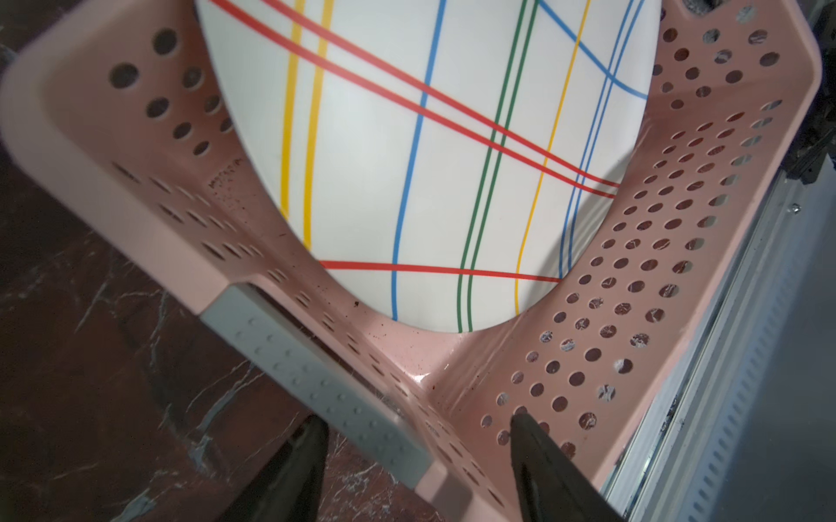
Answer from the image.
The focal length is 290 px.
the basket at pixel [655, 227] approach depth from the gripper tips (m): 0.101
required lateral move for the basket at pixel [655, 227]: right
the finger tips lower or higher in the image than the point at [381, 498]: higher
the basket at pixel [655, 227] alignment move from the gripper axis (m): right: 0.142, up: 0.026
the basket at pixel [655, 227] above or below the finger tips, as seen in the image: above
